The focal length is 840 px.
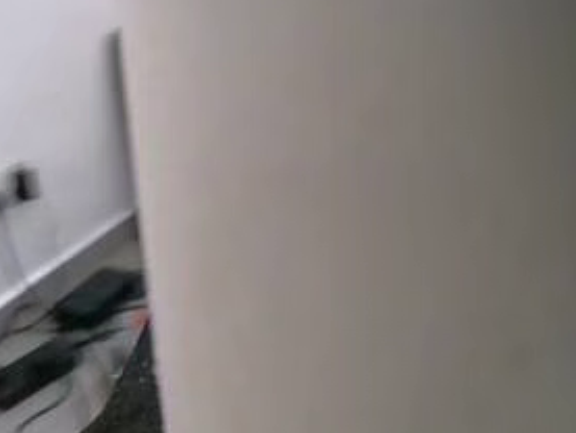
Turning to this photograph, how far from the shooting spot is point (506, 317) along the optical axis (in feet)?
0.182

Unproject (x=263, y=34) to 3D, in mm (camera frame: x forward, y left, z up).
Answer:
(56, 2, 12)

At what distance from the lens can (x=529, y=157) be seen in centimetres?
5.3

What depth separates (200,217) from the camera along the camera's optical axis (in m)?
0.062

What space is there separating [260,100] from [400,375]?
2.1cm

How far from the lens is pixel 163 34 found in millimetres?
60

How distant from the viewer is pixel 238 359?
6.3cm

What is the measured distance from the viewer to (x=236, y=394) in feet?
0.209

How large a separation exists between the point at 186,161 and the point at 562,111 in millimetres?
26

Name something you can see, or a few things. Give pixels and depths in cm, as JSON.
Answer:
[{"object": "leg", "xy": [531, 236], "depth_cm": 5.4}]

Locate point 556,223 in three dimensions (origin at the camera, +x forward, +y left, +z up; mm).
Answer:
(54, -17, 0)

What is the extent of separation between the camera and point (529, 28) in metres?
0.052

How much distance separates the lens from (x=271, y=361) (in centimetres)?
6.1
